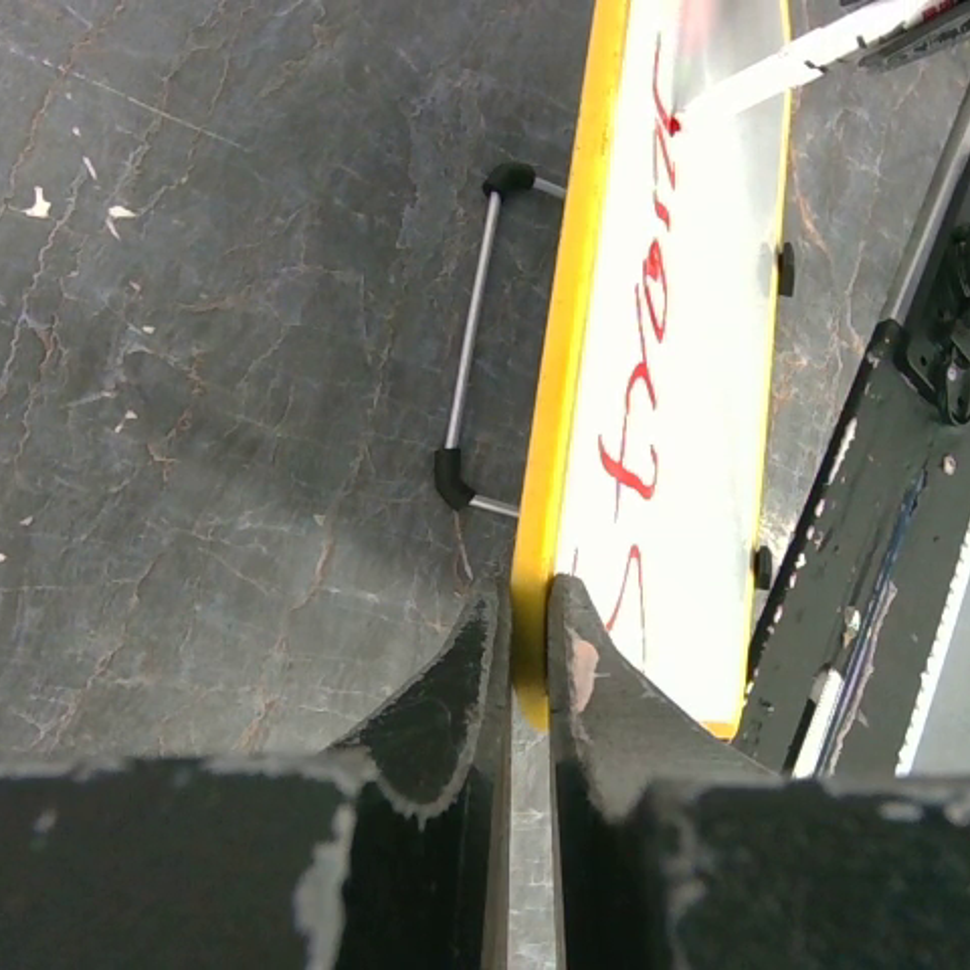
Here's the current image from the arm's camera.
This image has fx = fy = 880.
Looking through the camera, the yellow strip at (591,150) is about 16.0 cm away.
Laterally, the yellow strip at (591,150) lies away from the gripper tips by 1.1 cm right.
